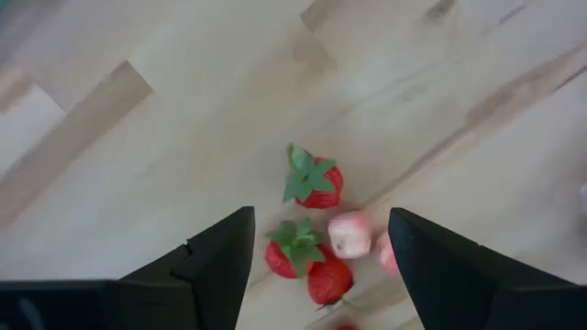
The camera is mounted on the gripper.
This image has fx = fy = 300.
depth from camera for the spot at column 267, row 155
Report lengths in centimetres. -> approximately 19.5 cm
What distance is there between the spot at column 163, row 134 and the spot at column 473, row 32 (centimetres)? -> approximately 20.3 cm
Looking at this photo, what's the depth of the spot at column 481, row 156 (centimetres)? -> approximately 19.8 cm
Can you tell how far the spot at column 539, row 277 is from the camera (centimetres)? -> approximately 6.0 cm
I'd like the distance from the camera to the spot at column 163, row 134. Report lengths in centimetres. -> approximately 19.1 cm
